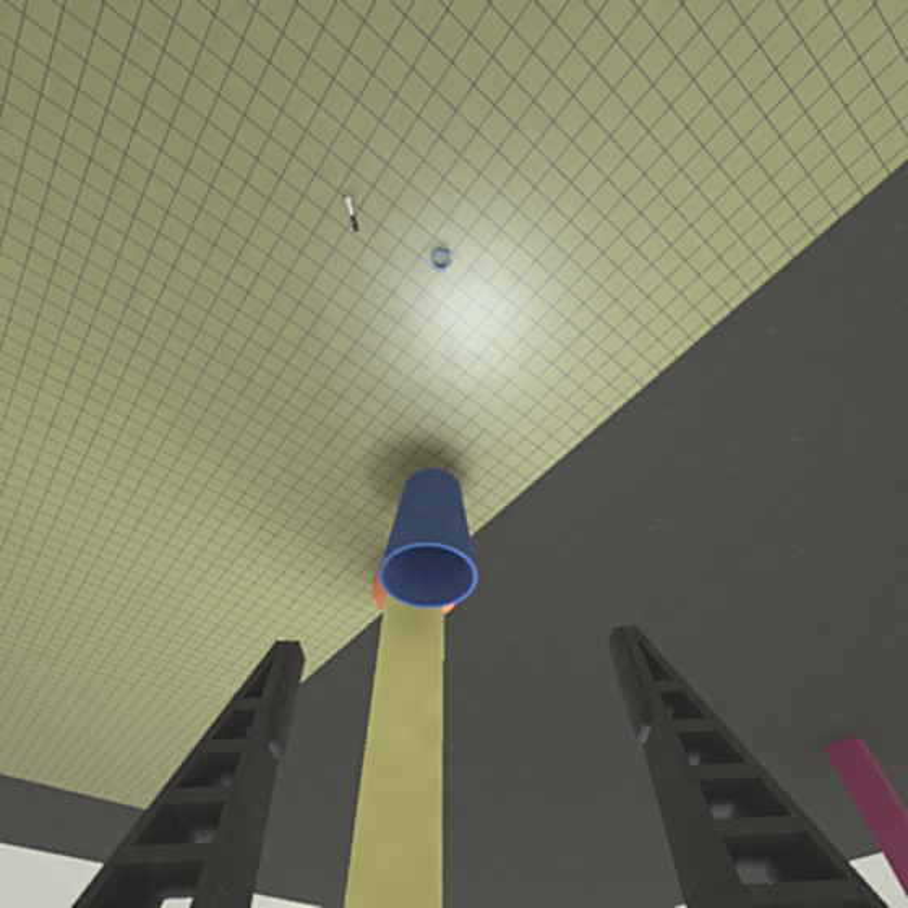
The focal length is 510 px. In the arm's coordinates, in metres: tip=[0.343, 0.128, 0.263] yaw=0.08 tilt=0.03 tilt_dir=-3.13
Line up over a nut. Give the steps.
Nut: at (440, 266)
Spot straight below the gripper: (454, 253)
Gap right in the picture ≈ -0.011 m
Gap up in the picture ≈ -0.007 m
Picture right, in the arm's axes = (cos(yaw), sin(yaw)) = (cos(0.08), sin(0.08)) = (0.997, 0.080)
Picture up, in the arm's axes = (-sin(yaw), cos(yaw)) = (-0.080, 0.997)
Move = gap right × picture right + gap up × picture up = -0.011 × (0.997, 0.080) + (-0.007) × (-0.080, 0.997) = (-0.010, -0.008) m
Target = tip + move = (0.343, 0.128) + (-0.010, -0.008) = (0.333, 0.120) m
Length of the move = √((-0.010)² + (-0.008)²) = 0.013 m
Already lined up (within 0.02 m)? 0.013 < 0.02, so yes
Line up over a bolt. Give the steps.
Bolt: at (351, 213)
Spot straight below the gripper: (454, 253)
Gap right in the picture ≈ -0.065 m
Gap up in the picture ≈ 0.027 m
Picture right, in the arm's axes = (cos(yaw), sin(yaw)) = (cos(0.08), sin(0.08)) = (0.997, 0.080)
Picture up, in the arm's axes = (-sin(yaw), cos(yaw)) = (-0.080, 0.997)
Move = gap right × picture right + gap up × picture up = -0.065 × (0.997, 0.080) + 0.027 × (-0.080, 0.997) = (-0.067, 0.022) m
Target = tip + move = (0.343, 0.128) + (-0.067, 0.022) = (0.276, 0.150) m
Length of the move = √((-0.067)² + 0.022²) = 0.071 m
Already lined up (within 0.02 m)? 0.071 ≥ 0.02, so no
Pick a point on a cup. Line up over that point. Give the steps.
Cup: at (430, 524)
Spot straight below the gripper: (454, 253)
Gap right in the picture ≈ -0.023 m
Gap up in the picture ≈ -0.175 m
Picture right, in the arm's axes = (cos(yaw), sin(yaw)) = (cos(0.08), sin(0.08)) = (0.997, 0.080)
Picture up, in the arm's axes = (-sin(yaw), cos(yaw)) = (-0.080, 0.997)
Move = gap right × picture right + gap up × picture up = -0.023 × (0.997, 0.080) + (-0.175) × (-0.080, 0.997) = (-0.009, -0.176) m
Target = tip + move = (0.343, 0.128) + (-0.009, -0.176) = (0.334, -0.048) m
Length of the move = √((-0.009)² + (-0.176)²) = 0.176 m
Already lined up (within 0.02 m)? 0.176 ≥ 0.02, so no
